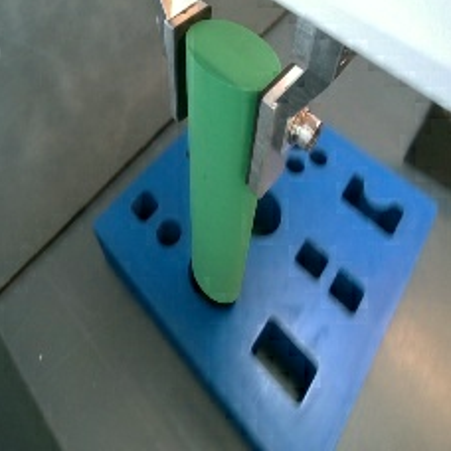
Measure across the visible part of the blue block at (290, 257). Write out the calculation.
True size: about 23.3 cm
Edge pixels: (189, 359), (382, 166)
Size in the image = sqrt((382 - 189)^2 + (359 - 166)^2) = 273 px
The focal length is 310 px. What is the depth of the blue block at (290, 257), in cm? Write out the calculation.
Depth = focal length * true size / size in the image = 310 * 23.3 / 273 = 26.5 cm
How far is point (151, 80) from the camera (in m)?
0.39
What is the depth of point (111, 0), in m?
0.36
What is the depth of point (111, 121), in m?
0.36
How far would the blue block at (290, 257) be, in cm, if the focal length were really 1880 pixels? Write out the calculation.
Depth = focal length * true size / size in the image = 1880 * 23.3 / 273 = 160.5 cm
